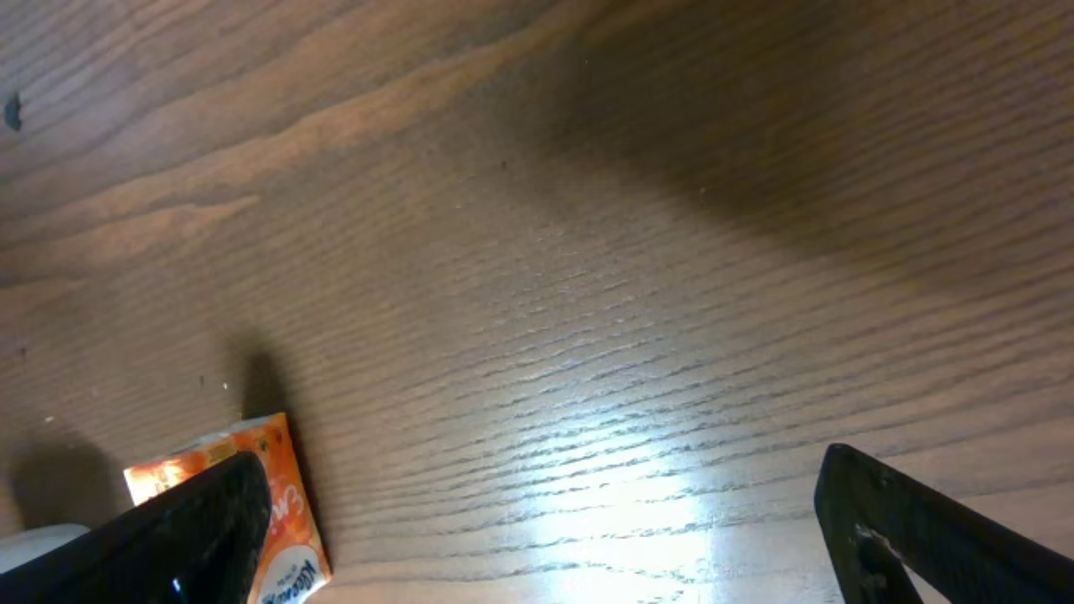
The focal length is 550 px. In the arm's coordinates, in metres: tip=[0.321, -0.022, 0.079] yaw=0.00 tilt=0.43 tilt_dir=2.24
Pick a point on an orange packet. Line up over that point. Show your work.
Orange packet: pixel (292, 576)
Spot straight below the gripper: (607, 379)
Error right in the image ~ -0.116 m
Error up in the image ~ -0.081 m
Image right, in the arm's axes = (cos(yaw), sin(yaw)) = (cos(0.00), sin(0.00)) = (1.000, 0.000)
Image up, in the arm's axes = (-sin(yaw), cos(yaw)) = (0.000, 1.000)
Move = error right * image right + error up * image up = -0.116 * (1.000, 0.000) + (-0.081) * (0.000, 1.000) = (-0.116, -0.081) m
New position = tip + move = (0.321, -0.022) + (-0.116, -0.081) = (0.205, -0.103) m
Length of the move = sqrt((-0.116)**2 + (-0.081)**2) = 0.141 m
Lined up before moving (within 0.02 m)? 0.141 >= 0.02, so no
